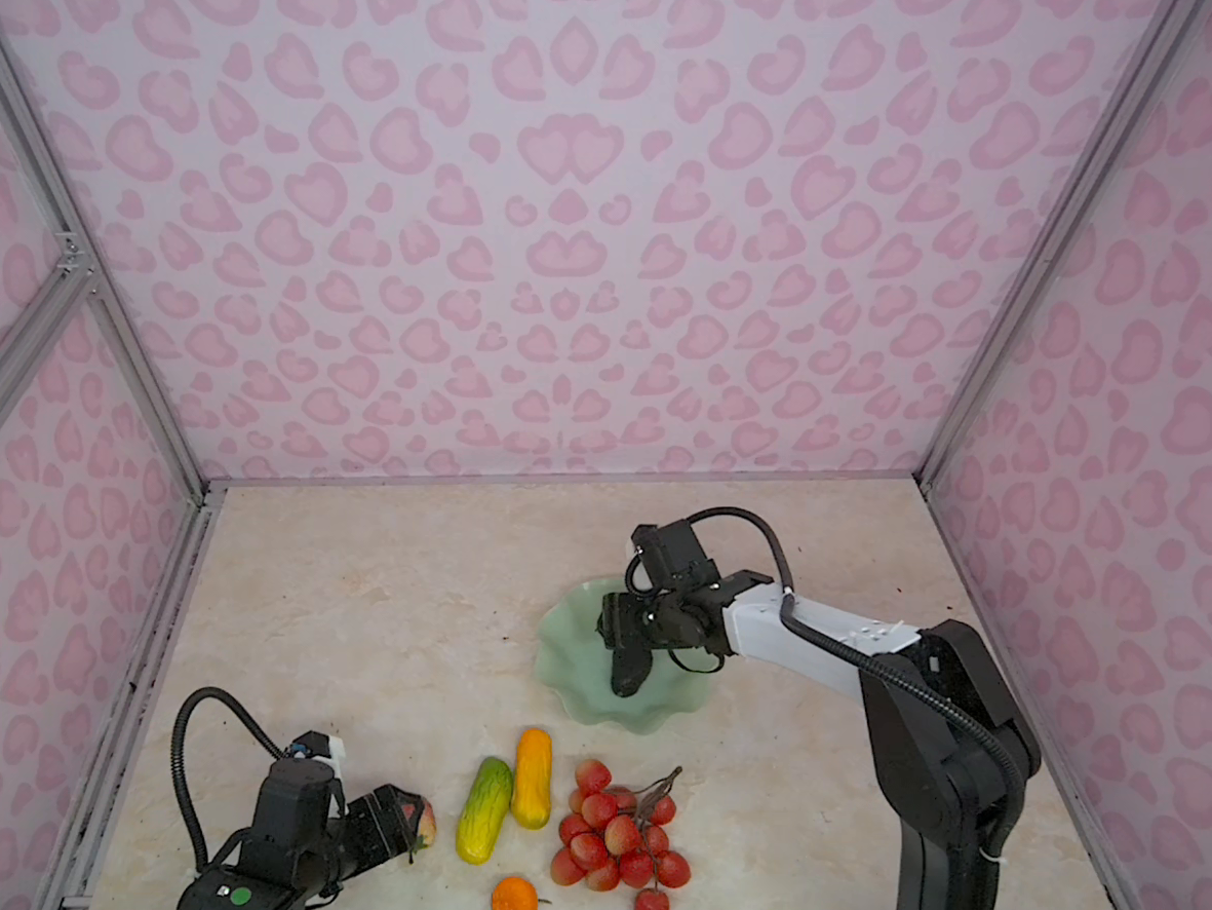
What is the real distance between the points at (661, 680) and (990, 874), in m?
0.459
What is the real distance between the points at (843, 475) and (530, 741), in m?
0.718
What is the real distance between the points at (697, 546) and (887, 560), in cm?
48.8
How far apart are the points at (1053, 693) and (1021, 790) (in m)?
0.584
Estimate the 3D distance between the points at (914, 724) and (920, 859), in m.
0.144
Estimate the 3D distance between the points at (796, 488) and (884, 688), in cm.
75.7
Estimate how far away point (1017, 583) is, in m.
1.077
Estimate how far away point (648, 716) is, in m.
0.951
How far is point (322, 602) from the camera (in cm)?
109.2
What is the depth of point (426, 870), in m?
0.852
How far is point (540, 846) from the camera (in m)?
0.865
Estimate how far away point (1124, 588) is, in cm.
89.1
